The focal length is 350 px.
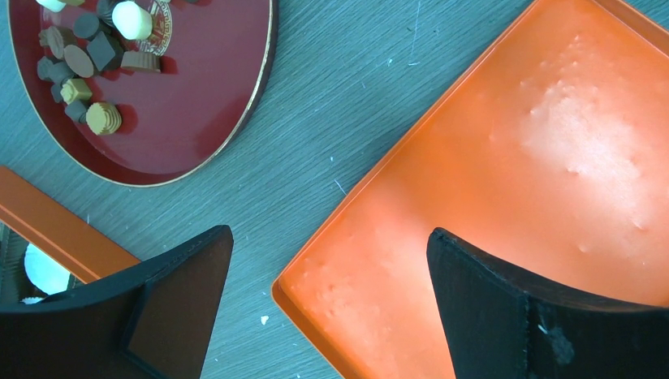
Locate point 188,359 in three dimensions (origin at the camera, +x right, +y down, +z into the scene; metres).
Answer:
(-0.045, 0.052, 0.106)

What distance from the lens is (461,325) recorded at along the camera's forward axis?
11.0 cm

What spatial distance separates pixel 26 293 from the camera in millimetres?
425

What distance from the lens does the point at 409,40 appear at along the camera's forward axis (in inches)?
10.08

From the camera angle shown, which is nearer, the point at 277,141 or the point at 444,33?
the point at 444,33

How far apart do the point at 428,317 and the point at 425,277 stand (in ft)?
0.111

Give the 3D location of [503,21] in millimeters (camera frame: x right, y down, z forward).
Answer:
(114, -113, 235)

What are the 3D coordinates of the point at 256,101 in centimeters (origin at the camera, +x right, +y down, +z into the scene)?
(-6.5, -7.2, 29.1)

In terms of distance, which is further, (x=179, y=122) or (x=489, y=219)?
(x=179, y=122)

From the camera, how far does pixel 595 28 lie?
0.219 metres

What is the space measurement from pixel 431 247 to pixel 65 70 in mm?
402

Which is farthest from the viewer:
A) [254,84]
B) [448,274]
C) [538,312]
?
[254,84]

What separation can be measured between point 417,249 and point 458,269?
0.549ft

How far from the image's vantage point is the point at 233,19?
0.296 metres

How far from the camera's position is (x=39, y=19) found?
1.187ft

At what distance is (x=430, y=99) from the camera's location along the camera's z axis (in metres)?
0.258

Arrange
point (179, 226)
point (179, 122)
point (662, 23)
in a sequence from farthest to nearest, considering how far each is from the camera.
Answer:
point (179, 226) > point (179, 122) > point (662, 23)

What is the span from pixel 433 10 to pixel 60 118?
1.259 feet

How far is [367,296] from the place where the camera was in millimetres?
298

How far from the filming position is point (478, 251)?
0.113 metres

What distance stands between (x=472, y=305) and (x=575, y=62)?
8.04 inches

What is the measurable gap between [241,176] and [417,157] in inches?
6.24
